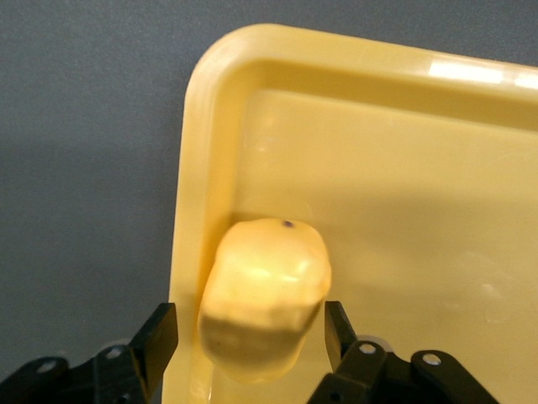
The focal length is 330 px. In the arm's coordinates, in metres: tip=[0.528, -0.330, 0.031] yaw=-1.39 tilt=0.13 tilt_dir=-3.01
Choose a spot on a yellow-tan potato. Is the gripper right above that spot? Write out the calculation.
Yellow-tan potato: at (265, 295)
Spot straight below the gripper: (251, 328)
Offset right in the picture ~ 0.008 m
Offset up in the picture ~ 0.022 m
Picture right, in the arm's axes = (cos(yaw), sin(yaw)) = (cos(-1.39), sin(-1.39)) = (0.180, -0.984)
Picture up, in the arm's axes = (-sin(yaw), cos(yaw)) = (0.984, 0.180)
Move = offset right * picture right + offset up * picture up = 0.008 * (0.180, -0.984) + 0.022 * (0.984, 0.180) = (0.023, -0.004) m
New position = tip + move = (0.528, -0.330) + (0.023, -0.004) = (0.551, -0.334) m
Length of the move = sqrt(0.023**2 + (-0.004)**2) = 0.023 m
Lined up (within 0.02 m)? 0.023 >= 0.02, so no
